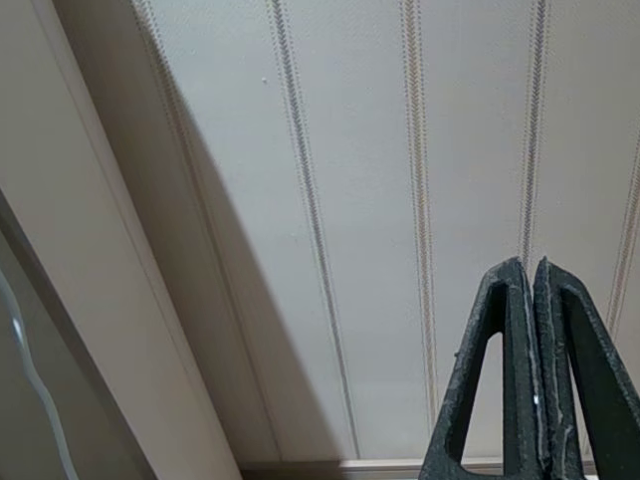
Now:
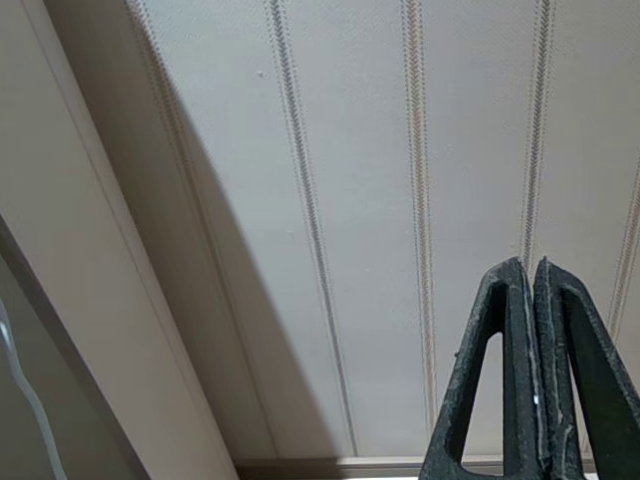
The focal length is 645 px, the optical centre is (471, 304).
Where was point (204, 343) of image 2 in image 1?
[209, 345]
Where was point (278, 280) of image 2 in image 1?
[282, 282]
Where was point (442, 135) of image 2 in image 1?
[441, 139]
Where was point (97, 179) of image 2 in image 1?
[106, 183]
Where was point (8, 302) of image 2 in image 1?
[20, 298]
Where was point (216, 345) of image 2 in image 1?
[221, 347]
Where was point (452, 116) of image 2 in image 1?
[451, 119]
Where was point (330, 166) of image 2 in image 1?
[333, 170]
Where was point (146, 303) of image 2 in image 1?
[153, 304]
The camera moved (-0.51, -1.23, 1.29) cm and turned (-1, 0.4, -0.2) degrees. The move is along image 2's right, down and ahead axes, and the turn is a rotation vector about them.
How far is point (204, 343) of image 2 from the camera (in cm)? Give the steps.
Same point in image 1: (209, 345)
Lens distortion: small
Without the rotation = (209, 345) rotated by (1, -0.4, 0.2) degrees = (204, 333)
Parallax in y = 333 - 343 = -10 px
Pixels from centre = 333 - 304 = 29 px
Depth = (focal length · move down - pixels from centre · move ahead) / parallax = (645 · (-1.23) - 29 · 1.29) / (-10) = (-793.35 - 37.41) / (-10) = -830.76 / (-10) = 83.1 cm
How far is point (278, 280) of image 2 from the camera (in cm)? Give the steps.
Same point in image 1: (282, 282)
Lens distortion: small
Without the rotation = (282, 282) rotated by (1, -0.4, 0.2) degrees = (277, 270)
Parallax in y = 270 - 280 = -10 px
Pixels from centre = 270 - 304 = -34 px
Depth = (focal length · move down - pixels from centre · move ahead) / parallax = (645 · (-1.23) - (-34) · 1.29) / (-10) = (-793.35 - (-43.86)) / (-10) = -749.49 / (-10) = 74.9 cm
